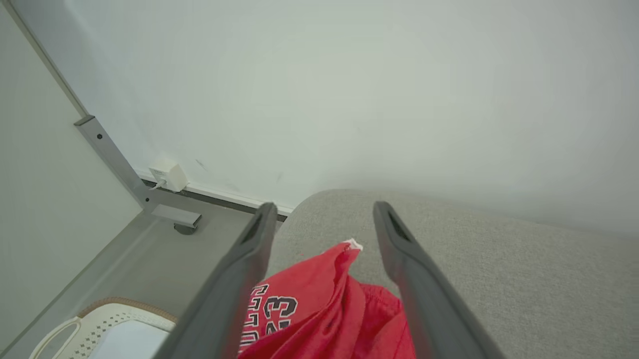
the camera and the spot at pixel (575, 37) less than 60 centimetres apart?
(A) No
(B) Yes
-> B
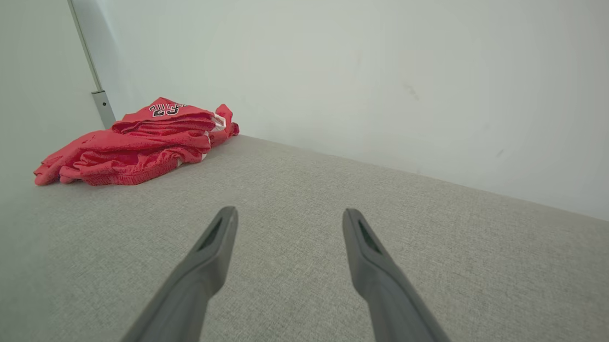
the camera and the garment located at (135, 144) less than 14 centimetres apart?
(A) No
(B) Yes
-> A
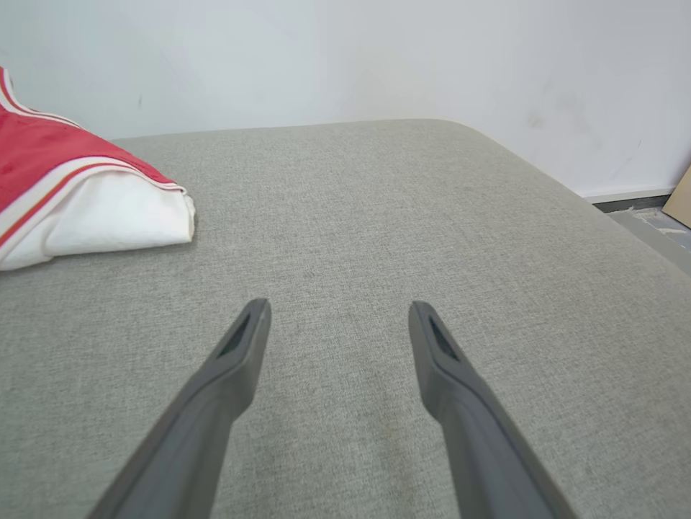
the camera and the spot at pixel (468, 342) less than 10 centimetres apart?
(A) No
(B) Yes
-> A
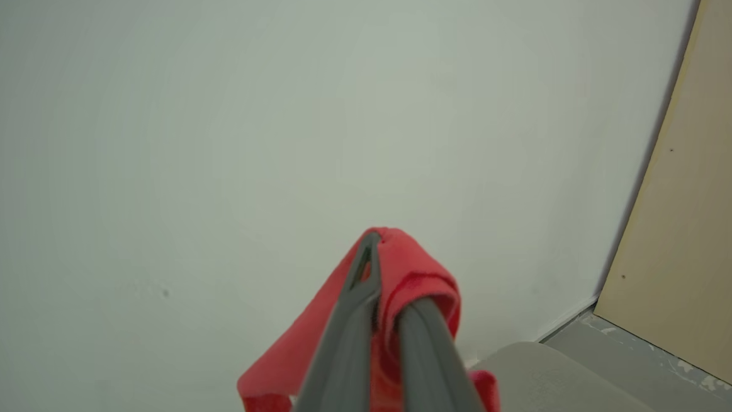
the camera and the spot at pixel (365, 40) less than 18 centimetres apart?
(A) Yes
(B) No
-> B
